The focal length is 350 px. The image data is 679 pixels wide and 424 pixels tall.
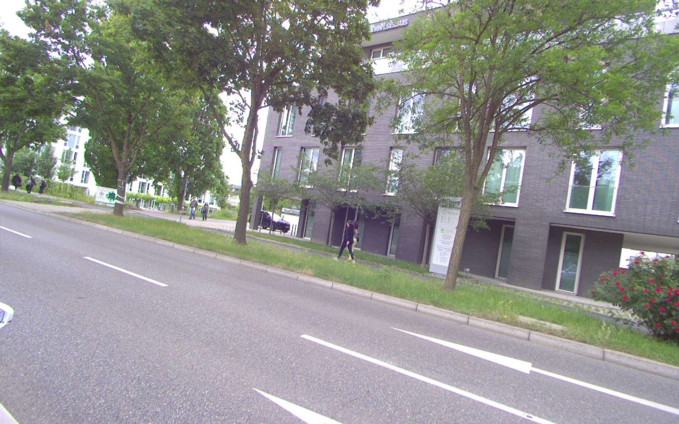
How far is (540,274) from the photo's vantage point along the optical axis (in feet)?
49.7

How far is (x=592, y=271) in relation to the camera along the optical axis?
15257mm

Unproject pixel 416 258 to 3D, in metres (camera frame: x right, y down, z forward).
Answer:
(4.01, 1.89, 18.53)

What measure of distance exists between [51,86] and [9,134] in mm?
12915

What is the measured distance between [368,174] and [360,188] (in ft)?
5.31

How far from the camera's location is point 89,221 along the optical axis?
14216mm

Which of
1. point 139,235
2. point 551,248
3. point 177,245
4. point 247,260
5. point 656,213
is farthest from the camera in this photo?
point 551,248

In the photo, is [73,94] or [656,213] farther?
[73,94]

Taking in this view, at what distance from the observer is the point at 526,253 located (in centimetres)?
1556

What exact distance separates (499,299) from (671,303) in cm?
308

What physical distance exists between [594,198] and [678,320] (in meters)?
9.98

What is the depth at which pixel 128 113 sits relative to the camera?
1715 cm

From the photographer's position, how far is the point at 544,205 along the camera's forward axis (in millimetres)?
15341

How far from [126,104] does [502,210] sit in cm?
1843

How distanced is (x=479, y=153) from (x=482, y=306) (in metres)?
3.64

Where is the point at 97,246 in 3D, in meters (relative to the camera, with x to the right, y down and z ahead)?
(-6.59, 0.65, 9.46)

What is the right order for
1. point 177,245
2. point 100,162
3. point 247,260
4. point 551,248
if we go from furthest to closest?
point 100,162 > point 551,248 > point 177,245 > point 247,260

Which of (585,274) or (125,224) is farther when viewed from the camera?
(585,274)

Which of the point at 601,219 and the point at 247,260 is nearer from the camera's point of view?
the point at 247,260

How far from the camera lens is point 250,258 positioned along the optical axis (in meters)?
9.69

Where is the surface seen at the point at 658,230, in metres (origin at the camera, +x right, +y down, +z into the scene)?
(11.92, 0.31, 13.10)

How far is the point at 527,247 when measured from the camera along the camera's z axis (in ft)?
51.0

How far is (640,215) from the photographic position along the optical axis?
44.0 feet
